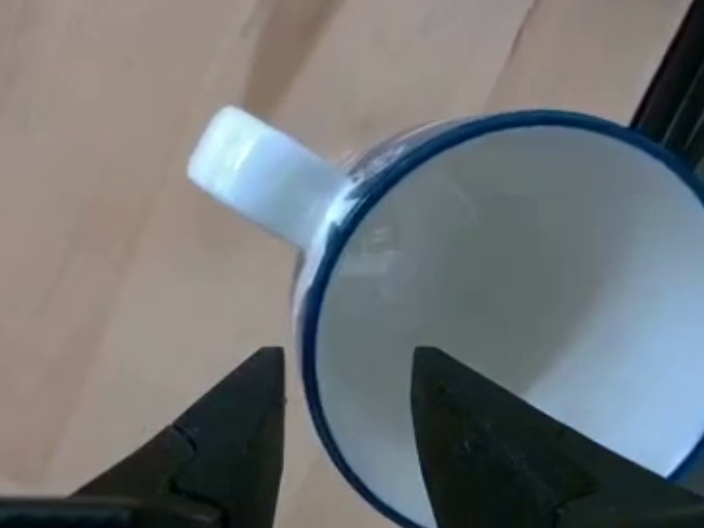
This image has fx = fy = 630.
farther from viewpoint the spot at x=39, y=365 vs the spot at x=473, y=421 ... the spot at x=39, y=365
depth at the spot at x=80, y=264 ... 19.9 centimetres
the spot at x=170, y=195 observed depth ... 20.0 centimetres
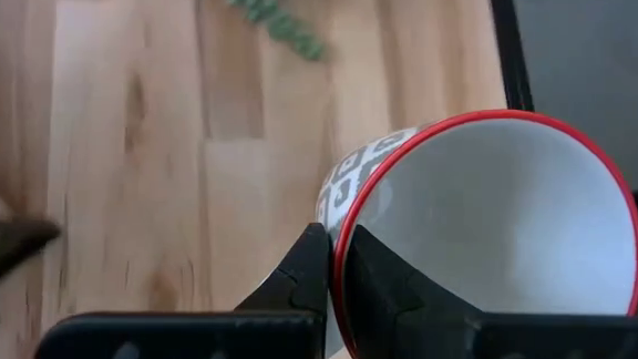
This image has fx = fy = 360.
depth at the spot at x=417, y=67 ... 26.5 centimetres
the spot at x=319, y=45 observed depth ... 25.4 centimetres
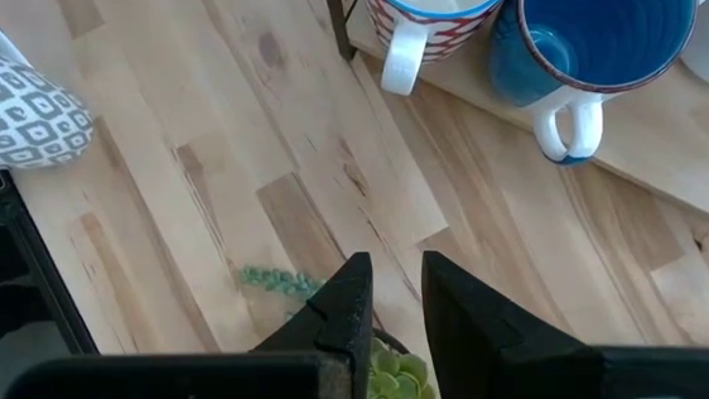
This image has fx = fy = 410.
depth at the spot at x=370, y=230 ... 34.4 centimetres
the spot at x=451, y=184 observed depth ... 34.3 centimetres
